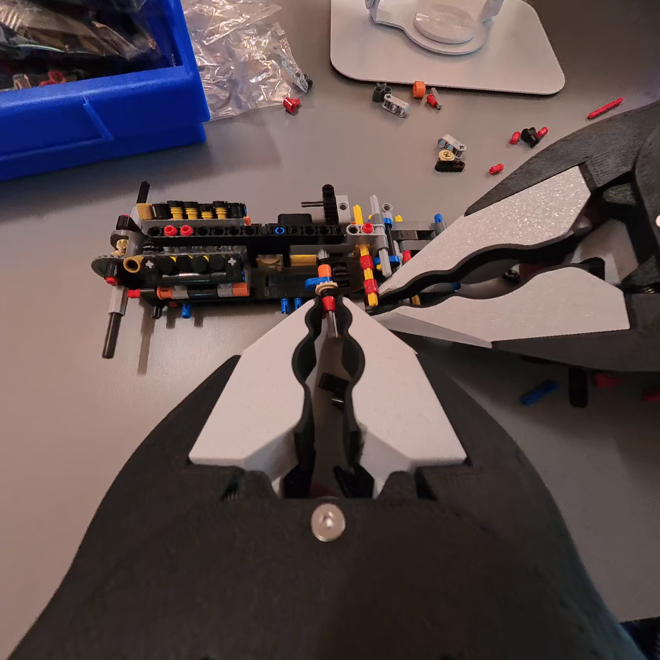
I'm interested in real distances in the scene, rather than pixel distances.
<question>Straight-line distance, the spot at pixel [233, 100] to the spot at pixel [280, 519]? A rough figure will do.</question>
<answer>Close to 30 centimeters.</answer>
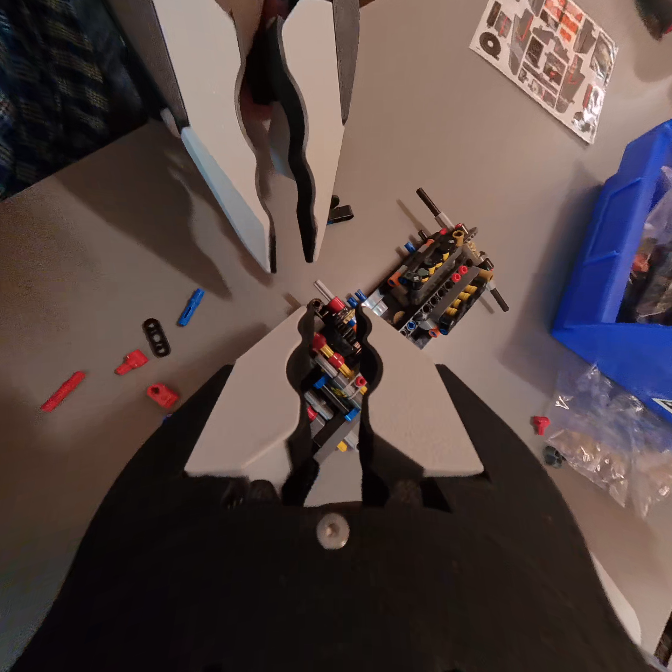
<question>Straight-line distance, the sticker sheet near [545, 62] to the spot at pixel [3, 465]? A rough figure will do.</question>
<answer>Close to 53 centimeters.</answer>
